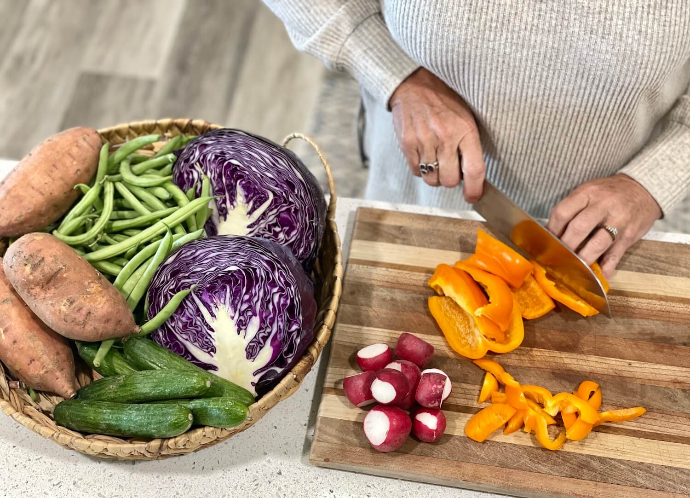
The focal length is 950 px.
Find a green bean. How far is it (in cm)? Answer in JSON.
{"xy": [150, 253], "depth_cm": 88.3}
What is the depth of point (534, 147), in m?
1.027
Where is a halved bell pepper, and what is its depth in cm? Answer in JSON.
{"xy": [499, 260], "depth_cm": 93.6}
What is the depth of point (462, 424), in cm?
86.0
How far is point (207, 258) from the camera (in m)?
0.844
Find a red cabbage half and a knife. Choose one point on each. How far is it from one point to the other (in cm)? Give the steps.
Red cabbage half: pixel (237, 309), depth ≈ 82.6 cm
Knife: pixel (542, 246), depth ≈ 96.6 cm
Difference in the image plane ≈ 29.8 cm
Depth difference = 96.6 - 82.6 = 14.0 cm
Total distance = sqrt(difference in the image plane^2 + depth difference^2) = sqrt(29.8^2 + 14.0^2) = 32.9 cm
